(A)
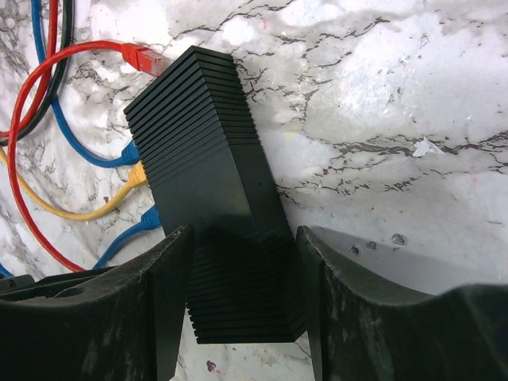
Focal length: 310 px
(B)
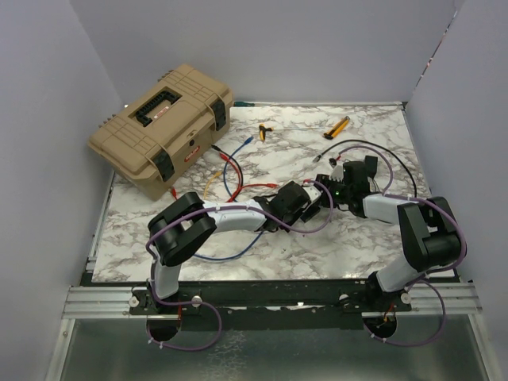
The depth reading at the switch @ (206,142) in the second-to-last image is 14.6 centimeters.
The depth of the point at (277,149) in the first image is 15.4 centimeters.
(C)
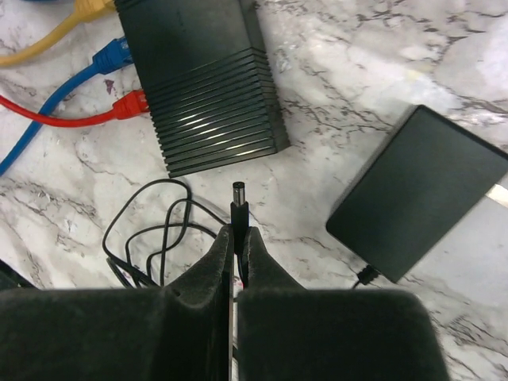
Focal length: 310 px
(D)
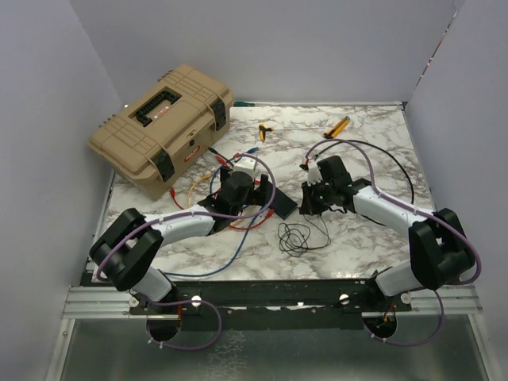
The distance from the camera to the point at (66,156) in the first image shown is 28.9 centimeters.
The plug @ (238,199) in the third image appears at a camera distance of 13.8 centimeters.
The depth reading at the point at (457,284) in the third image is 16.9 centimeters.
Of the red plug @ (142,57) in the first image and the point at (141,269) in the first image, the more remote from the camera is the red plug @ (142,57) in the first image.
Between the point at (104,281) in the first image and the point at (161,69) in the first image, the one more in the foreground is the point at (104,281) in the first image.
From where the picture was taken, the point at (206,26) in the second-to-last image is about 14.5 centimeters away.
